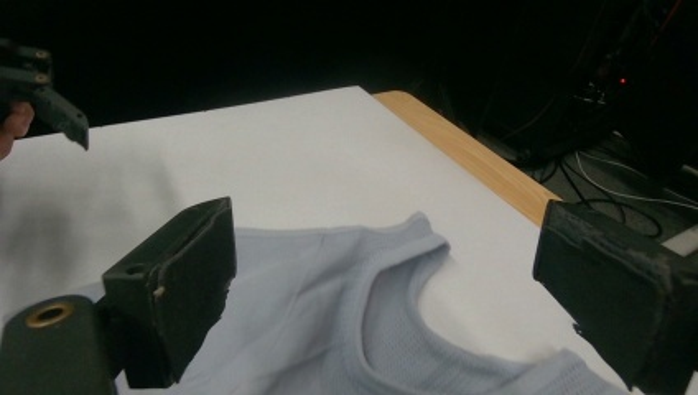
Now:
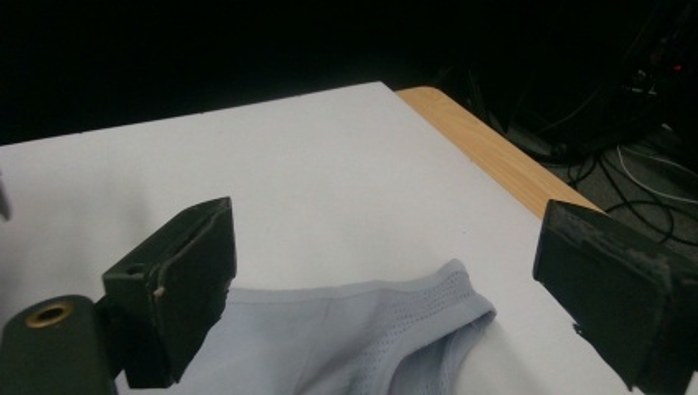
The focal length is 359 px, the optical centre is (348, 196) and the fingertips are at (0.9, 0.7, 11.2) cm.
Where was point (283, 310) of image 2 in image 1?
[289, 241]
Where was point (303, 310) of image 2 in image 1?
[304, 241]
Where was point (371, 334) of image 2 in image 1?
[355, 258]
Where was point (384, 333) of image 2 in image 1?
[365, 257]
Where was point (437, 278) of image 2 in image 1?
[405, 224]
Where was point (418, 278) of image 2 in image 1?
[391, 226]
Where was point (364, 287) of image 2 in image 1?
[349, 228]
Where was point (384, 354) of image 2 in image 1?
[365, 270]
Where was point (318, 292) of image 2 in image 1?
[312, 231]
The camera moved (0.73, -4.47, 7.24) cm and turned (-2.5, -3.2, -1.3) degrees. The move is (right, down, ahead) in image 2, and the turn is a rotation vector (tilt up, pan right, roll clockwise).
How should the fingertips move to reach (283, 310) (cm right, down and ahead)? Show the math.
In image 1: (289, 241)
Lens distortion: small
Without the rotation = (289, 241) rotated by (2.5, 3.2, 1.3) degrees = (309, 224)
Parallax in y = 224 - 310 = -86 px
Pixels from centre = 224 - 196 = 28 px
Depth = (focal length · move down - pixels from centre · move ahead) / parallax = (359 · (-4.47) - 28 · 7.24) / (-86) = (-1604.73 - 202.72) / (-86) = -1807.45 / (-86) = 21.0 cm
Right of the camera = (x - centre x) · depth / focal length = (283 - 348) · 21.0 / 359 = -3.8 cm
Down from the camera = (y - centre y) · depth / focal length = (310 - 196) · 21.0 / 359 = 6.7 cm
Offset = (right, down, depth) - fingertips = (-3.8, 6.7, 21.0) - (0.9, 0.7, 11.2) = (-4.7, 6.0, 9.8) cm
Between the fingers? no
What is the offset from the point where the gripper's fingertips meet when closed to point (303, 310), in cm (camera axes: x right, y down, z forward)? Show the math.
In image 1: (304, 241)
Lens distortion: small
Without the rotation = (304, 241) rotated by (2.5, 3.2, 1.3) degrees = (324, 224)
Parallax in y = 224 - 310 = -86 px
Pixels from centre = 224 - 196 = 28 px
Depth = (focal length · move down - pixels from centre · move ahead) / parallax = (359 · (-4.47) - 28 · 7.24) / (-86) = (-1604.73 - 202.72) / (-86) = -1807.45 / (-86) = 21.0 cm
Right of the camera = (x - centre x) · depth / focal length = (303 - 348) · 21.0 / 359 = -2.6 cm
Down from the camera = (y - centre y) · depth / focal length = (310 - 196) · 21.0 / 359 = 6.7 cm
Offset = (right, down, depth) - fingertips = (-2.6, 6.7, 21.0) - (0.9, 0.7, 11.2) = (-3.5, 6.0, 9.8) cm
Between the fingers? no
